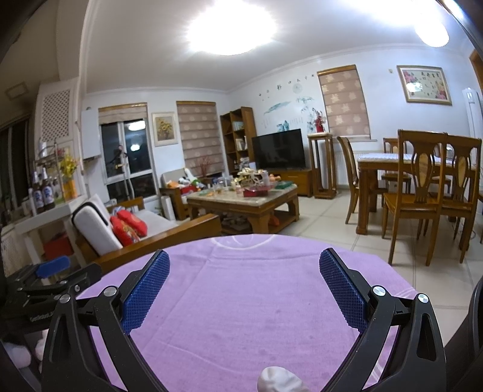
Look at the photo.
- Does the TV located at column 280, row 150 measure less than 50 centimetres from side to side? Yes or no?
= No.
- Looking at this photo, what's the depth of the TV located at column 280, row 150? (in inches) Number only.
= 134.5
